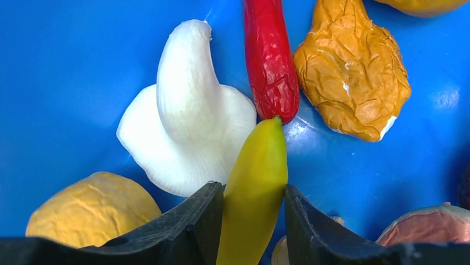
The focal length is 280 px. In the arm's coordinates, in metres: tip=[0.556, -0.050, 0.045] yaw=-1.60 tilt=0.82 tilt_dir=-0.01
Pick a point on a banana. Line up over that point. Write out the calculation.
Banana: at (258, 177)
Going straight down, the gripper lands at: (252, 189)
Error right in the image ≈ 0.004 m
Error up in the image ≈ 0.008 m
Image right, in the arm's axes = (cos(yaw), sin(yaw)) = (cos(-1.60), sin(-1.60)) = (-0.029, -1.000)
Image up, in the arm's axes = (-sin(yaw), cos(yaw)) = (1.000, -0.029)
Move = error right · image right + error up · image up = 0.004 · (-0.029, -1.000) + 0.008 · (1.000, -0.029) = (0.008, -0.004) m
Target = tip + move = (0.556, -0.050) + (0.008, -0.004) = (0.564, -0.054) m
Distance to move = √(0.008² + (-0.004)²) = 0.009 m
Lined up before the move (within 0.02 m)? 0.009 < 0.02, so yes
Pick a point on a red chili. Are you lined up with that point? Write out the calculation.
Red chili: at (270, 60)
Going straight down, the gripper lands at: (252, 189)
Error right in the image ≈ 0.009 m
Error up in the image ≈ 0.068 m
Image right, in the arm's axes = (cos(yaw), sin(yaw)) = (cos(-1.60), sin(-1.60)) = (-0.029, -1.000)
Image up, in the arm's axes = (-sin(yaw), cos(yaw)) = (1.000, -0.029)
Move = error right · image right + error up · image up = 0.009 · (-0.029, -1.000) + 0.068 · (1.000, -0.029) = (0.068, -0.011) m
Target = tip + move = (0.556, -0.050) + (0.068, -0.011) = (0.624, -0.061) m
Distance to move = √(0.068² + (-0.011)²) = 0.069 m
Lined up (within 0.02 m)? 0.069 ≥ 0.02, so no
